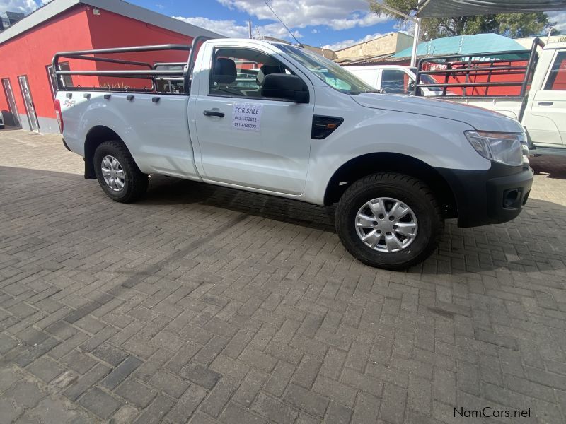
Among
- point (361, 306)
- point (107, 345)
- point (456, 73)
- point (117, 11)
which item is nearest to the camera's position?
point (107, 345)

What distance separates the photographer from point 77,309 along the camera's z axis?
8.09 ft

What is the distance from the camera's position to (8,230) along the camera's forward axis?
3.87 m

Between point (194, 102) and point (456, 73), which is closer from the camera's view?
point (194, 102)

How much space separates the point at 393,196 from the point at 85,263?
2826mm

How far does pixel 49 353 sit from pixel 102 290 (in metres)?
0.67

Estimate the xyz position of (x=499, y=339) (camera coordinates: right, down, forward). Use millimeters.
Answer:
(1416, 836, 2217)

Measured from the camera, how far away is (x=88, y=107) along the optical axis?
4.45m

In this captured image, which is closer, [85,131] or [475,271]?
[475,271]

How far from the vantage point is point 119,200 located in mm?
4680

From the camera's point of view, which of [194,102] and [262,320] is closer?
[262,320]

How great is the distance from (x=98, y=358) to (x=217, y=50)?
304 cm

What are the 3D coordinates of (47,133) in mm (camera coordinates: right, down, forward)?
(-9209, -3088, 13250)

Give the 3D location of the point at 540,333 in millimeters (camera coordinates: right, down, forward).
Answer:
(1729, 816, 2275)

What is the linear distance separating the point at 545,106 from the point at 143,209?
22.6ft

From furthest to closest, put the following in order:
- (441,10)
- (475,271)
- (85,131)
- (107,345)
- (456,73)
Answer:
(441,10), (456,73), (85,131), (475,271), (107,345)

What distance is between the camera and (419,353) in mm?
2102

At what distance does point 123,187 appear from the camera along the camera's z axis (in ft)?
14.9

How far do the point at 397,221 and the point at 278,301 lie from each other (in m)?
1.21

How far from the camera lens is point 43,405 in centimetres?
174

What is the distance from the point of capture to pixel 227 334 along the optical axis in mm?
2238

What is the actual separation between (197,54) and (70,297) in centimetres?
271

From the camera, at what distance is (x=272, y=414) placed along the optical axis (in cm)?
171
